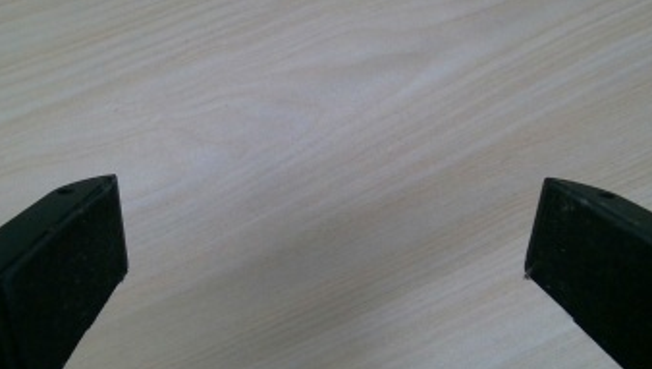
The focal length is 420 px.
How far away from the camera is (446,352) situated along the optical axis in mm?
173

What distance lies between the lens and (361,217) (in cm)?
18.5

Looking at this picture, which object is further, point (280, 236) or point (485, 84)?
point (485, 84)

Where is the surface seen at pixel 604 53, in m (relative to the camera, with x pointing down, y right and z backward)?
(-0.063, 0.133, -0.210)

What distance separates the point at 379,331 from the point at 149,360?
9.5 centimetres

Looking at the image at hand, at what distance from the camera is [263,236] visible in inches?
7.11

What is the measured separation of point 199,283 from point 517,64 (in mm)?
178

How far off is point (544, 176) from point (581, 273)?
4.73 inches

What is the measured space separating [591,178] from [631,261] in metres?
0.138

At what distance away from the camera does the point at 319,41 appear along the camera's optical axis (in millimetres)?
205

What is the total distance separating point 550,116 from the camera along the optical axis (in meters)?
0.200

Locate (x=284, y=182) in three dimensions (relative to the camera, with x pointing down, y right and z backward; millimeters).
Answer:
(-1, -19, -187)

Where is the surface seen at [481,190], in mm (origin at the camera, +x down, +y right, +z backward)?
(3, 68, -190)

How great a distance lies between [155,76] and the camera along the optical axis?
197 millimetres

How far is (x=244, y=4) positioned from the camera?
20.9 centimetres

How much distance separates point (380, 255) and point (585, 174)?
99mm

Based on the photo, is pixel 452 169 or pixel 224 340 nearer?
pixel 224 340

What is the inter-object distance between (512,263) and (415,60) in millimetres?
102

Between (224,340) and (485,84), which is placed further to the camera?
(485,84)

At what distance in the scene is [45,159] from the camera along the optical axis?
0.606 ft

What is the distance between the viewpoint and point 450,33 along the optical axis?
20.9 centimetres
